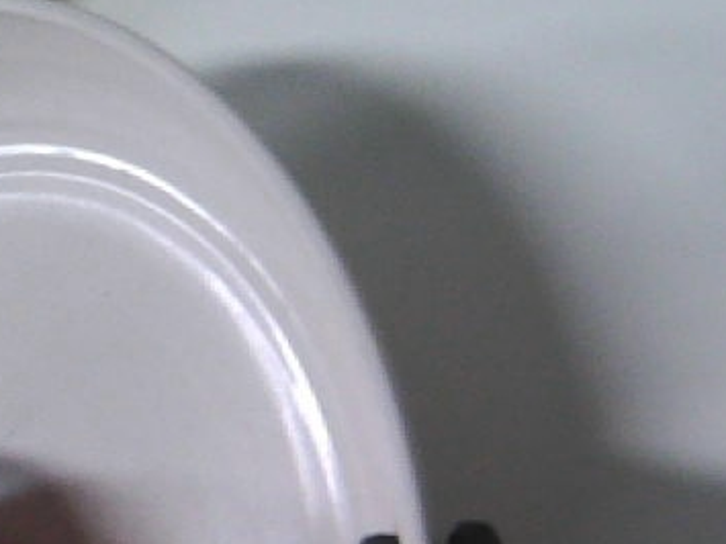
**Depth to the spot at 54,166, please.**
7in

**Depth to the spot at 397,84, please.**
8in

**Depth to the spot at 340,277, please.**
5in

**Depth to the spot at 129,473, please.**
6in

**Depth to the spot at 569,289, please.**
7in

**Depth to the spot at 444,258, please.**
7in

